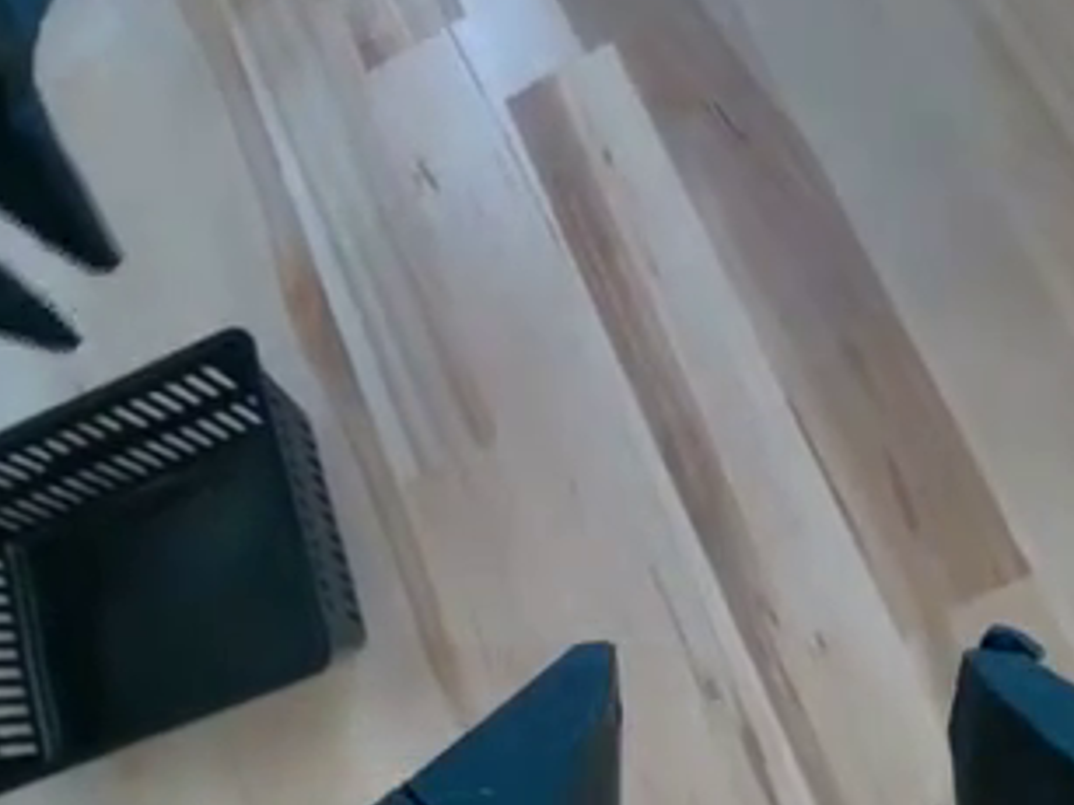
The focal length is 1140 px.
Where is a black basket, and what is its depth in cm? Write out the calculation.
Pixel: (110, 582)
Edges: (28, 421), (146, 732)
Apparent size = √((146 - 28)² + (732 - 421)²) = 333 px
Actual size ≈ 11.4 cm
Distance from the camera = focal length × actual size / apparent size = 1140 × 11.4 / 333 = 39.0 cm
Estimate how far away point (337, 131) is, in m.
0.43
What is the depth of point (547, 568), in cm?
37.4
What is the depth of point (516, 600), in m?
0.38
